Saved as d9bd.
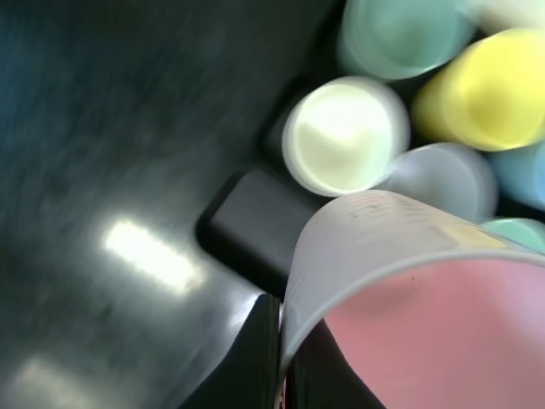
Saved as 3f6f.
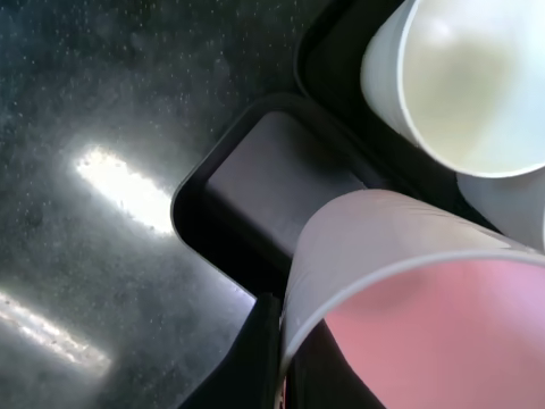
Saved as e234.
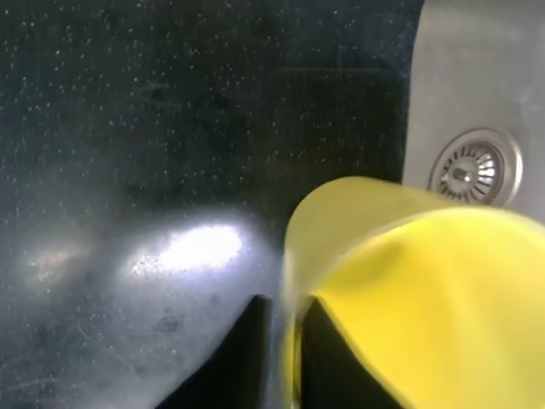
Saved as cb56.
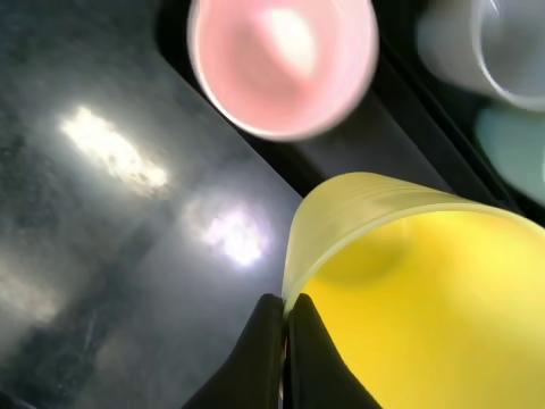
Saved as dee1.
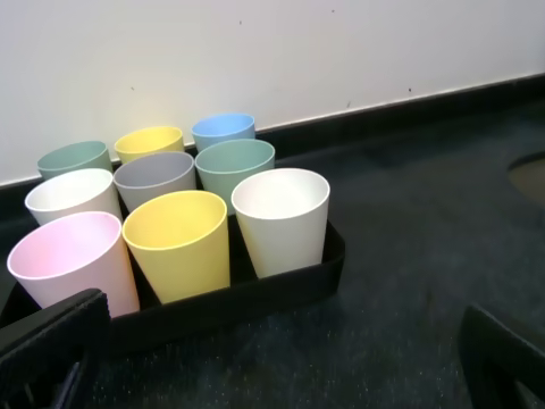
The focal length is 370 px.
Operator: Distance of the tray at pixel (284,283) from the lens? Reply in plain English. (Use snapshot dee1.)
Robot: It's about 27.3 centimeters away.
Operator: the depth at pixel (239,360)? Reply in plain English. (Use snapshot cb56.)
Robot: It's 7.2 centimeters away.
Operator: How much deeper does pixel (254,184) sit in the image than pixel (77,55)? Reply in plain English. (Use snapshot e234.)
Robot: 2.9 centimeters, approximately.
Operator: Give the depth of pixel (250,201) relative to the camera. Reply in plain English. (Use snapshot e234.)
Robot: 15.6 centimeters or so.
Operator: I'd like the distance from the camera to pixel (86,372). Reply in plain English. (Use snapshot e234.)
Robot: Roughly 15.6 centimeters from the viewpoint.
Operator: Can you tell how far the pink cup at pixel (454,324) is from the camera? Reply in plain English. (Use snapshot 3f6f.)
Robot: About 13.3 centimeters.
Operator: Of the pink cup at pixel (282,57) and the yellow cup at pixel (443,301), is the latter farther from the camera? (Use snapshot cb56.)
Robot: Nope
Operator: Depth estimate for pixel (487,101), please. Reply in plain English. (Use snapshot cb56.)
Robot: Pixel (487,101) sits about 24.7 centimeters away.
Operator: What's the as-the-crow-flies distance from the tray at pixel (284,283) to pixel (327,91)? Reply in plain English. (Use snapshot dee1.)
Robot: It comes to 31.6 centimeters.
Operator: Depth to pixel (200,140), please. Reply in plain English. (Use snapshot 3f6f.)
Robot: 20.6 centimeters or so.
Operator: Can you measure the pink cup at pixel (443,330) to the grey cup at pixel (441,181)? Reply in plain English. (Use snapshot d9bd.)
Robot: It comes to 15.9 centimeters.
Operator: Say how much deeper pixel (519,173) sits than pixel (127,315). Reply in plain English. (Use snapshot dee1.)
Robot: Estimated 18.9 centimeters.
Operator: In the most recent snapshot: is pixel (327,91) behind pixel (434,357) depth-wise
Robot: Yep
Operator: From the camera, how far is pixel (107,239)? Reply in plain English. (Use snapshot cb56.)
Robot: Depth: 25.8 centimeters.
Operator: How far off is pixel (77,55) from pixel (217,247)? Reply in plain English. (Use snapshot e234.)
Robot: Estimated: 8.9 centimeters.
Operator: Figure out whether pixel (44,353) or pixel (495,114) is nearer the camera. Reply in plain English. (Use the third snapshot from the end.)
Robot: Pixel (44,353) sits closer.
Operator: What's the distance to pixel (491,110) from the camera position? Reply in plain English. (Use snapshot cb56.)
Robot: Its depth is about 23.4 centimeters.
